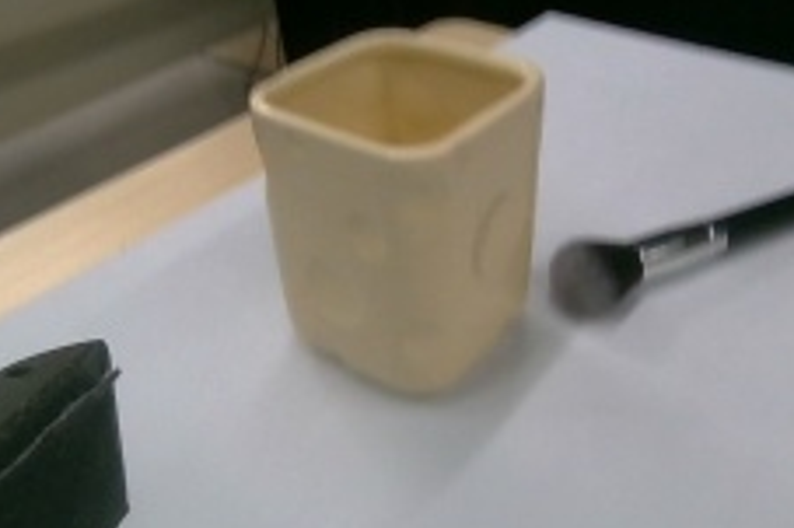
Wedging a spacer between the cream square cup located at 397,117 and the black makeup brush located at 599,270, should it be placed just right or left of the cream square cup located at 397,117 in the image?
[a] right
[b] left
[a] right
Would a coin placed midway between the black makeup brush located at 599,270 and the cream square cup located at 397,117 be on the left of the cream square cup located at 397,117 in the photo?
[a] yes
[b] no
[b] no
